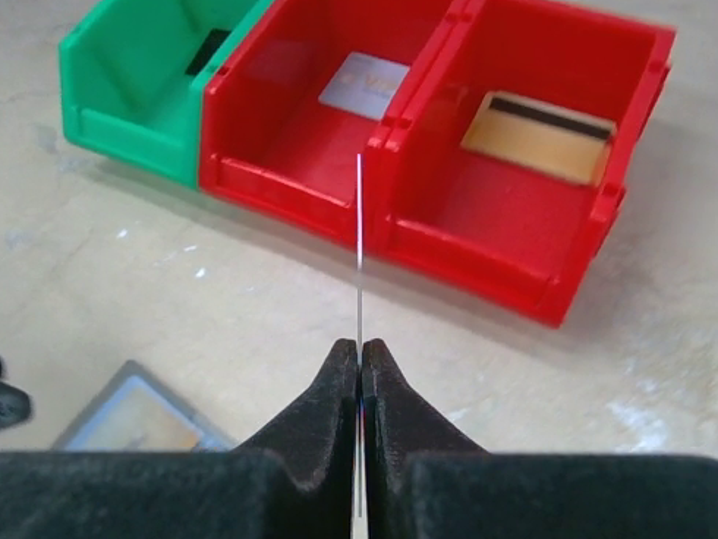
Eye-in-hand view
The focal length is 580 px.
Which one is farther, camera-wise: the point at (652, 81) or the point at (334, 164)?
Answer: The point at (334, 164)
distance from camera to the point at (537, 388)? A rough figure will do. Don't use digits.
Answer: Three hundred seventeen millimetres
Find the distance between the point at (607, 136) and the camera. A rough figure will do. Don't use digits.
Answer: Three hundred eighty-two millimetres
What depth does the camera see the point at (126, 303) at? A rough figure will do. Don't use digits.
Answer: Three hundred seventy-seven millimetres
